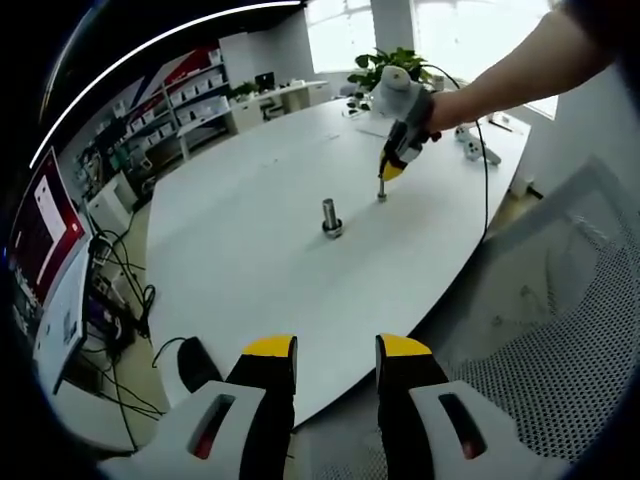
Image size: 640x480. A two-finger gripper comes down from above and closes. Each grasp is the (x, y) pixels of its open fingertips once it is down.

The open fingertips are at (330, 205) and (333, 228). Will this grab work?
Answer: Yes

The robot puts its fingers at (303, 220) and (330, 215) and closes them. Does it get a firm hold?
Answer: No

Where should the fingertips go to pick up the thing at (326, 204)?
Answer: [[320, 219], [340, 216]]

